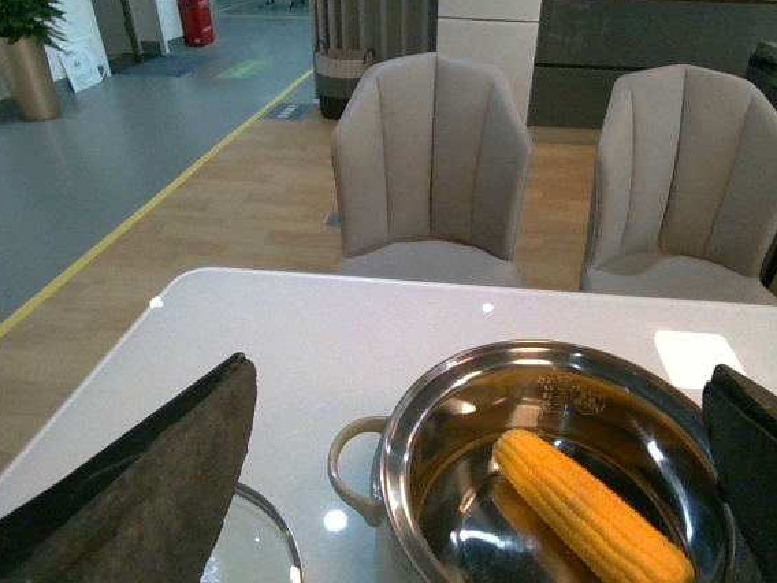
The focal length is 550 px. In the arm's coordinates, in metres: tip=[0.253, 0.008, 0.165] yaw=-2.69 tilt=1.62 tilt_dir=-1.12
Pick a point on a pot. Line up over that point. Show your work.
Pot: at (401, 475)
Where the gripper would land: below the picture
Error right in the picture ≈ -0.020 m
Error up in the picture ≈ 0.173 m
Picture right, in the arm's axes = (cos(yaw), sin(yaw)) = (cos(-2.69), sin(-2.69)) = (-0.900, -0.436)
Picture up, in the arm's axes = (-sin(yaw), cos(yaw)) = (0.436, -0.900)
Move = error right × picture right + error up × picture up = -0.020 × (-0.900, -0.436) + 0.173 × (0.436, -0.900) = (0.093, -0.147) m
New position = tip + move = (0.253, 0.008) + (0.093, -0.147) = (0.346, -0.139) m
Length of the move = √(0.093² + (-0.147)²) = 0.174 m
Lined up before moving (within 0.02 m)? 0.174 ≥ 0.02, so no
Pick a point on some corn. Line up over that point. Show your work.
Corn: at (594, 520)
Where the gripper would land: below the picture
Error right in the picture ≈ 0.115 m
Error up in the picture ≈ 0.172 m
Picture right, in the arm's axes = (cos(yaw), sin(yaw)) = (cos(-2.69), sin(-2.69)) = (-0.900, -0.436)
Picture up, in the arm's axes = (-sin(yaw), cos(yaw)) = (0.436, -0.900)
Move = error right × picture right + error up × picture up = 0.115 × (-0.900, -0.436) + 0.172 × (0.436, -0.900) = (-0.029, -0.205) m
New position = tip + move = (0.253, 0.008) + (-0.029, -0.205) = (0.224, -0.197) m
Length of the move = √((-0.029)² + (-0.205)²) = 0.207 m
Lined up before moving (within 0.02 m)? 0.207 ≥ 0.02, so no
